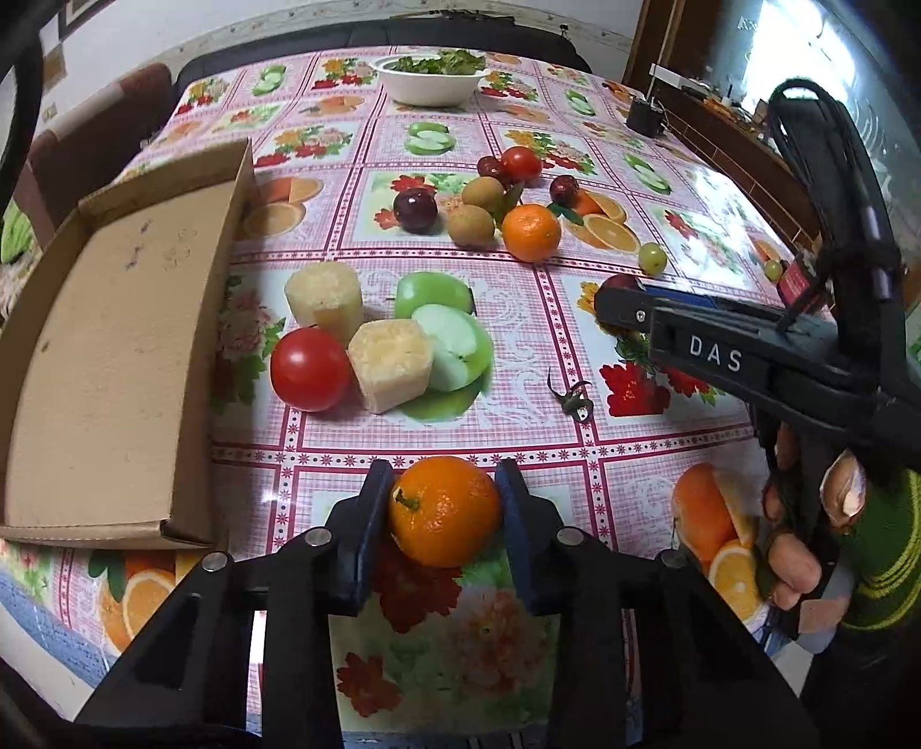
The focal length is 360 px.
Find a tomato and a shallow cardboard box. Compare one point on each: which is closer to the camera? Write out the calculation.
Tomato: at (308, 367), depth ≈ 12.0 cm
Shallow cardboard box: at (161, 269), depth ≈ 17.1 cm
Depths: 12.0 < 17.1
Closer to the camera: tomato
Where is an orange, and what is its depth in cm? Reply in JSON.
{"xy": [442, 508], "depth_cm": 9.5}
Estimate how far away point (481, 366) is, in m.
0.158
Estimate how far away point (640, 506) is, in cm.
12.5
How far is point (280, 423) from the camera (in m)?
0.136
